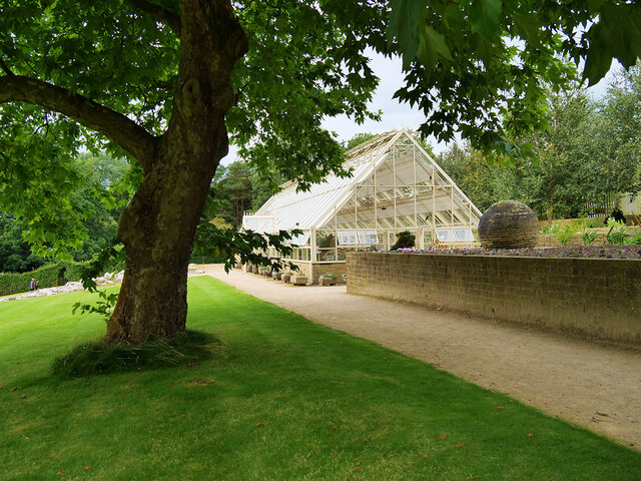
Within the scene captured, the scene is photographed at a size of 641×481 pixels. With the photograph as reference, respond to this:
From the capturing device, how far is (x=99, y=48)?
824cm

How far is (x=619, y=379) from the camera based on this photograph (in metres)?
5.20

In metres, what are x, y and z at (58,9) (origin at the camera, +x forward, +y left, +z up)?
(6.33, 3.88, 3.42)

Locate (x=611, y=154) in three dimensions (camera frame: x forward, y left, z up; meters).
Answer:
(25.11, -17.07, 5.03)

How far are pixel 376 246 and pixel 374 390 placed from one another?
16659mm

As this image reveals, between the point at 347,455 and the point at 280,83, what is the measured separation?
654cm

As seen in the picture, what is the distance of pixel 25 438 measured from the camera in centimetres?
367

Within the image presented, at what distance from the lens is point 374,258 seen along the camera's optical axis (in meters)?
14.3

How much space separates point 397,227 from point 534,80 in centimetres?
1692

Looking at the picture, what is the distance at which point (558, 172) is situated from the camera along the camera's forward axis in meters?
27.0

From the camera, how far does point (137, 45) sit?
685cm

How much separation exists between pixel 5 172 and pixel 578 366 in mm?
9923

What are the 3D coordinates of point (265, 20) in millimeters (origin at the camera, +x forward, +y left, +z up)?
(8305, 1059, 4267)

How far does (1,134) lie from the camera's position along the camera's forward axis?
7.89 m

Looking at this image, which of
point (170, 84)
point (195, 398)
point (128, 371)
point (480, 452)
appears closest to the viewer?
point (480, 452)

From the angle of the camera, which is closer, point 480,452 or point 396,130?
point 480,452

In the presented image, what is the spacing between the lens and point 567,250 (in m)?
9.39

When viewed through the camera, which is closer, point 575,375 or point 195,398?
point 195,398

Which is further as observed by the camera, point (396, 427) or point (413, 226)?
point (413, 226)

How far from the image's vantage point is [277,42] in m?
8.15

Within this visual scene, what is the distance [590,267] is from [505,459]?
5.37m

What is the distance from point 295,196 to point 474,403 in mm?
24074

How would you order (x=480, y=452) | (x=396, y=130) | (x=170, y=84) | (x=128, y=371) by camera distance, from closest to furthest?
1. (x=480, y=452)
2. (x=128, y=371)
3. (x=170, y=84)
4. (x=396, y=130)
